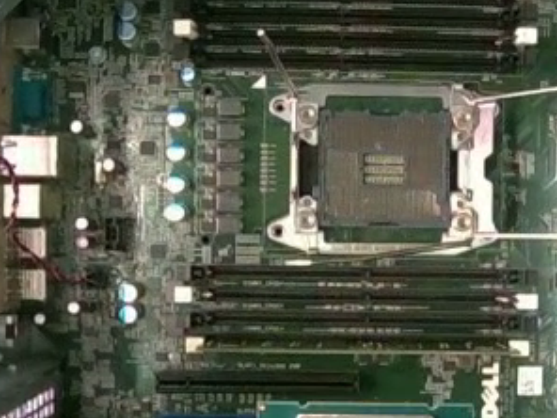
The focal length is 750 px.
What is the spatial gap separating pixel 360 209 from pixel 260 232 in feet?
0.152

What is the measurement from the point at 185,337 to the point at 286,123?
0.106 meters

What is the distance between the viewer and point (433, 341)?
1.088 ft

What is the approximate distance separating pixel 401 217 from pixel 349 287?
3.9cm

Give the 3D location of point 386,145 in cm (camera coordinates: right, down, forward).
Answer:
(4.9, -2.8, 33.6)

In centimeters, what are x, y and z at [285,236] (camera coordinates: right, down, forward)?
(0.3, 1.3, 33.8)

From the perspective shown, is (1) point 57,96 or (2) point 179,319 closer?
(2) point 179,319

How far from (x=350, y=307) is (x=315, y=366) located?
0.031 metres

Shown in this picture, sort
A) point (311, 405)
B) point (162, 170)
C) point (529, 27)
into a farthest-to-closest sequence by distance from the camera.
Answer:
point (162, 170)
point (529, 27)
point (311, 405)

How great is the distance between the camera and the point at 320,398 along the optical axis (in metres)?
0.332

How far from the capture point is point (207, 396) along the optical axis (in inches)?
13.26

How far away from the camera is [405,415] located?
0.159m

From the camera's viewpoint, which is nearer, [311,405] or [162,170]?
[311,405]

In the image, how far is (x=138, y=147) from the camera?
344 mm

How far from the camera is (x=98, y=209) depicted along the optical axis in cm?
34.4

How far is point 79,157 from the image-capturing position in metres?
0.345

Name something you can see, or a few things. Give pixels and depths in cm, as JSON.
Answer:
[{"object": "socket", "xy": [377, 168], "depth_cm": 33.7}]

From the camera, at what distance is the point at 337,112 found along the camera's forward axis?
0.337m
